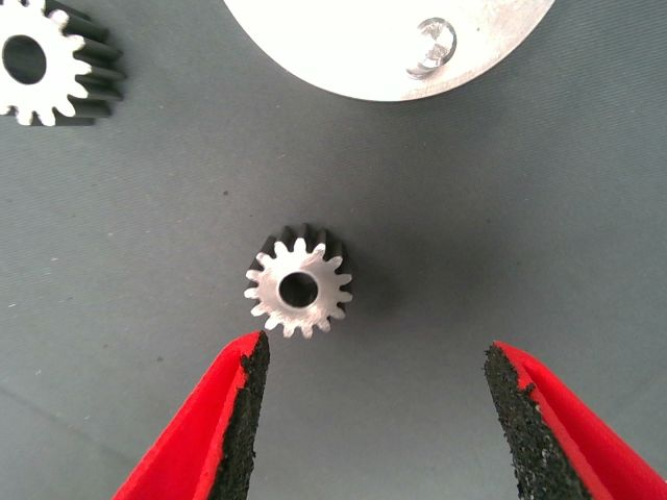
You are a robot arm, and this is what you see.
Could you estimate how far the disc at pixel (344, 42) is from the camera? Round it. 5 in
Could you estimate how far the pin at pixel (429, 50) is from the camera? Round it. 6 in
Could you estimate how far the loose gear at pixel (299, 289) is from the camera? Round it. 7 in
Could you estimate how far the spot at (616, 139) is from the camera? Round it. 6 in
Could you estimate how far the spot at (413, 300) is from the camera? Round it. 7 in
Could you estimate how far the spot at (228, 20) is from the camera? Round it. 6 in
